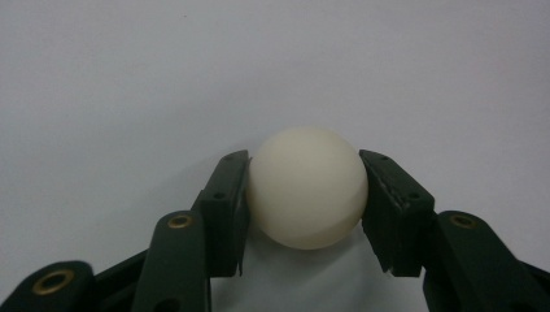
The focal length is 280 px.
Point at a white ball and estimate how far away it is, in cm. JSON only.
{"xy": [306, 191], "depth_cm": 6.6}
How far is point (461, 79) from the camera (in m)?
0.17
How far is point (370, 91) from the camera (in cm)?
15.1
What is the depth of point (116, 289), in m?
0.06
